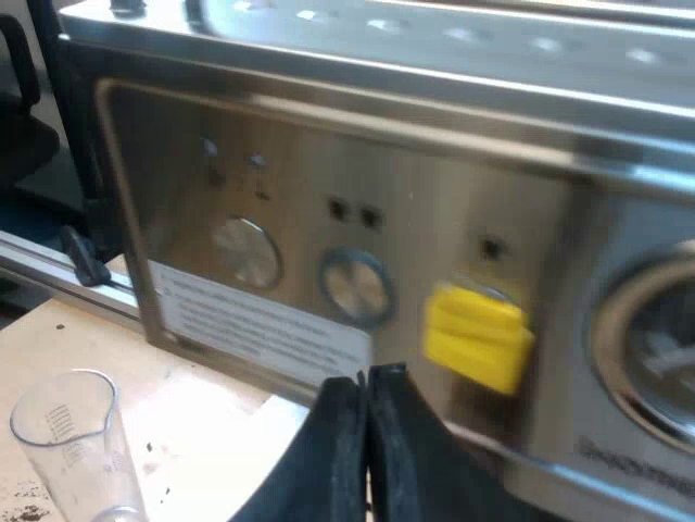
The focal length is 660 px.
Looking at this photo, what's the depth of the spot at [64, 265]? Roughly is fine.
Around 63 cm.
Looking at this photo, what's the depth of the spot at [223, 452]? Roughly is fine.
Around 46 cm.
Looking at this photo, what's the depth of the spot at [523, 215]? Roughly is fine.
Around 13 cm.
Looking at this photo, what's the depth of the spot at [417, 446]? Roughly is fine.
Around 8 cm.
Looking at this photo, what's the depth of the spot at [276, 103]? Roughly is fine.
Around 14 cm.
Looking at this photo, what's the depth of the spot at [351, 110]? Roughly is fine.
Around 14 cm.
